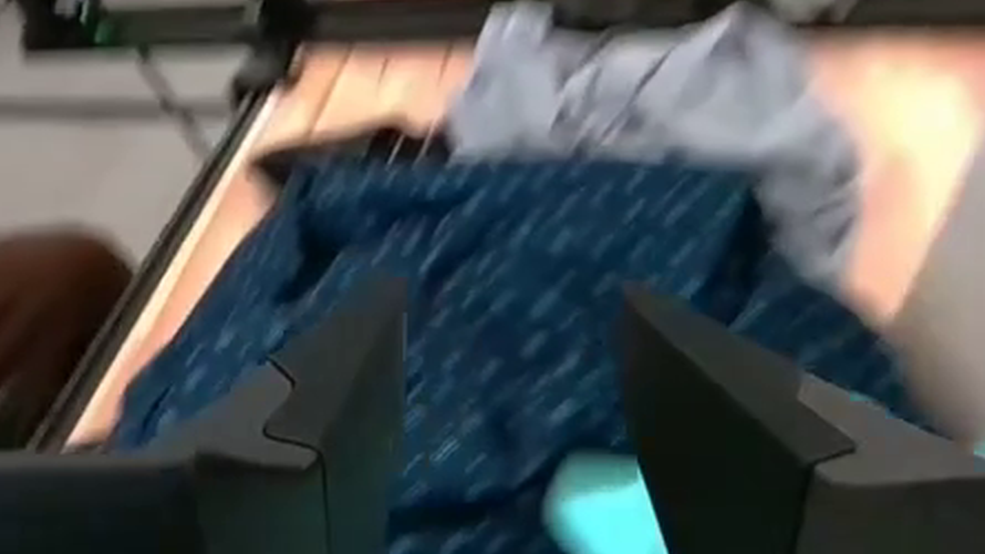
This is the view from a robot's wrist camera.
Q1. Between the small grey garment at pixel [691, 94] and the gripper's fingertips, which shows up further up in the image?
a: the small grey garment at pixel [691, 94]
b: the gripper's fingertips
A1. a

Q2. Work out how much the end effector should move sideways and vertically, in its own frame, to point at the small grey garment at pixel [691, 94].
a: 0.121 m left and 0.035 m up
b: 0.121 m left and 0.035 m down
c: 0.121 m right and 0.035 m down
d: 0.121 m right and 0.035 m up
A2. c

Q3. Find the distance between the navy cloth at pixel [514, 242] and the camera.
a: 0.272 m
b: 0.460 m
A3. a

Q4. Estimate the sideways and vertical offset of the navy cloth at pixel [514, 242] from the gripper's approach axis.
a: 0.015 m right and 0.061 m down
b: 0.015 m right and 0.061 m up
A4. a

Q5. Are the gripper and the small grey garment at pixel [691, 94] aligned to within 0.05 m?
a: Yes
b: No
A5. b

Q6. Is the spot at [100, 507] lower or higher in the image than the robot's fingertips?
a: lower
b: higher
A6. a

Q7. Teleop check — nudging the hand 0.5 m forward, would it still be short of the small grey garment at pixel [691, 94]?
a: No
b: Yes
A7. a

